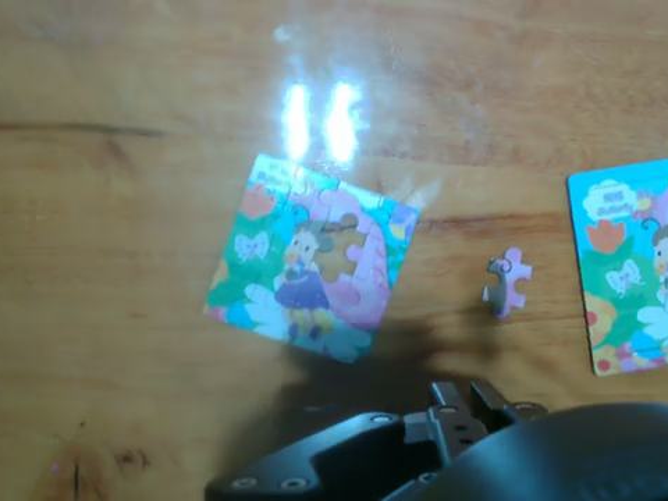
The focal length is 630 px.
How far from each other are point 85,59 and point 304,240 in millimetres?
191

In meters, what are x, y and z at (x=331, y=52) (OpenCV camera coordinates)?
(-0.001, -0.138, 0.438)

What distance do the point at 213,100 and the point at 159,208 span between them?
0.272 ft

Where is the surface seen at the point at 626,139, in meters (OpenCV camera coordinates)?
(0.210, -0.079, 0.446)

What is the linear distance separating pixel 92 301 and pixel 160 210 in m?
0.079

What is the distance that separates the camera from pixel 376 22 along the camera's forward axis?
1.438 ft

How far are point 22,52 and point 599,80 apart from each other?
39.8 cm

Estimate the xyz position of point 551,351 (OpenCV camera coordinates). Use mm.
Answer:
(159, 73, 453)

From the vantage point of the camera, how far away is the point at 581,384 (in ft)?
1.496

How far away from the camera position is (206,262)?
0.444m

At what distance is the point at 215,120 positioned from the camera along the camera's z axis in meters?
0.438

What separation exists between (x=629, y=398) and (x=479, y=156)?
0.692 feet

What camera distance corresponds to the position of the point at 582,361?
1.491 ft

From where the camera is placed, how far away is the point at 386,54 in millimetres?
439

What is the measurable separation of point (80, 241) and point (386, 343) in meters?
0.224

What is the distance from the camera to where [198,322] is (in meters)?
0.446

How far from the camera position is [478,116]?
0.442m

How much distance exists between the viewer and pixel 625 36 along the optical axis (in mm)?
443
